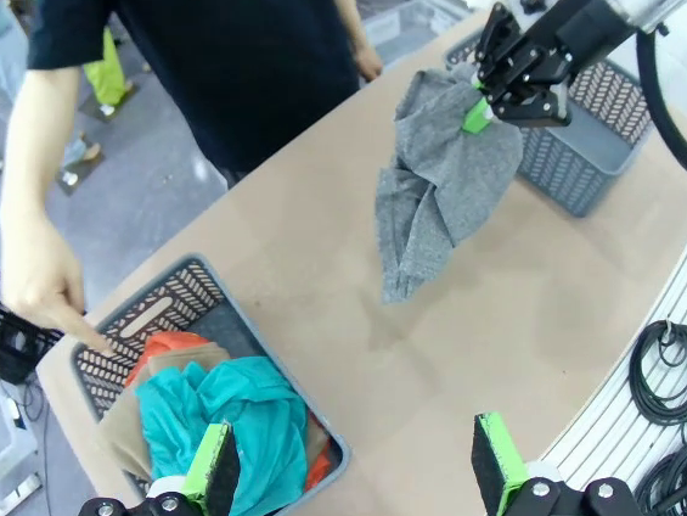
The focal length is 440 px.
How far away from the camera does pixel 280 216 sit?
2.139 feet

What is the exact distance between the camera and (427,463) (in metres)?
0.487

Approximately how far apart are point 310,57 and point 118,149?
67.42 inches

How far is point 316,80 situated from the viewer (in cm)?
71.4

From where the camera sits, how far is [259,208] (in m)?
0.661

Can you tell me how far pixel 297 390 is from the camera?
41.9 cm

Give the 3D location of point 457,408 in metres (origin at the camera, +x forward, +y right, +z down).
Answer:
(0.510, 0.142, 0.185)

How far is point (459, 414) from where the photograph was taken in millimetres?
507

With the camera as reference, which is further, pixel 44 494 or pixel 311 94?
pixel 44 494

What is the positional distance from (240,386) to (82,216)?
186.4 cm

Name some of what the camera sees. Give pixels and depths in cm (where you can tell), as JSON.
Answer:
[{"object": "orange-red garment", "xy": [173, 343]}, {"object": "tan-beige garment", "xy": [122, 424], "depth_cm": 40.1}]

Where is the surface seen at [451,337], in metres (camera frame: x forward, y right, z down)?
(0.548, 0.140, 0.102)

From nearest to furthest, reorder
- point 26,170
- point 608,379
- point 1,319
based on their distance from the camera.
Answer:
point 26,170 → point 608,379 → point 1,319

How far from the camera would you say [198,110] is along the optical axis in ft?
2.187

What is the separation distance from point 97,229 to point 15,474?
3.882 ft

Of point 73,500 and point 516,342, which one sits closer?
point 516,342

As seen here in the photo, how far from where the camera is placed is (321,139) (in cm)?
70.1

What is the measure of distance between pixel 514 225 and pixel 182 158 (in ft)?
5.463
